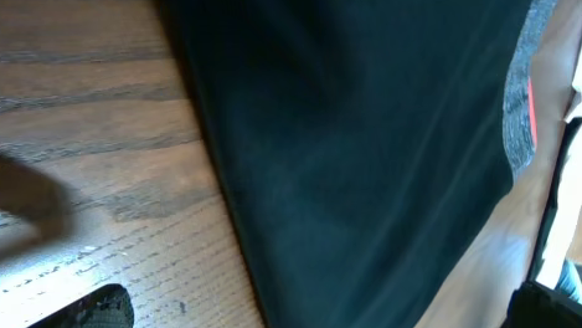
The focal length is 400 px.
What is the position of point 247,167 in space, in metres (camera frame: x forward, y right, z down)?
(0.119, -0.012, 0.001)

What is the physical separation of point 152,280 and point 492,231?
361 mm

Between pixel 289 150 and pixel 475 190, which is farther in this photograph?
pixel 475 190

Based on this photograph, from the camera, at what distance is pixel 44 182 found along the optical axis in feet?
0.332

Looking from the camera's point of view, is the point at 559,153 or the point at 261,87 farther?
the point at 559,153

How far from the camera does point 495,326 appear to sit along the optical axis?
1.725 feet

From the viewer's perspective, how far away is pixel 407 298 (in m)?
0.189

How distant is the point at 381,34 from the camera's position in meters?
0.131

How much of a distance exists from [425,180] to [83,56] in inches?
5.39

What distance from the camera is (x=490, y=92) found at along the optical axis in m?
0.206

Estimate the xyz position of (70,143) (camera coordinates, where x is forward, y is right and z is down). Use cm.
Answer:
(10.3, -5.4, -0.5)

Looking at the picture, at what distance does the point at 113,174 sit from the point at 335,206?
0.071 m

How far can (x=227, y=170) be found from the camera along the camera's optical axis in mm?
121

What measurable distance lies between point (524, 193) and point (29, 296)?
480mm

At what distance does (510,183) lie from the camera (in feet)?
0.787

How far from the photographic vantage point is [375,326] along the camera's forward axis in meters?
0.173

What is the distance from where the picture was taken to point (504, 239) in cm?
43.7

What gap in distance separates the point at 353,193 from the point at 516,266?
0.483m

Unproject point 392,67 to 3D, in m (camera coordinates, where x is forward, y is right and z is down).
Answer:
(0.140, 0.036, -0.034)

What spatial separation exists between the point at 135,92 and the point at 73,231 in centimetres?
4.0

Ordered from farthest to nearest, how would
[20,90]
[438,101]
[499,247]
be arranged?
[499,247]
[438,101]
[20,90]

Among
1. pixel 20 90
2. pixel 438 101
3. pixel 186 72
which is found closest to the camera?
pixel 20 90
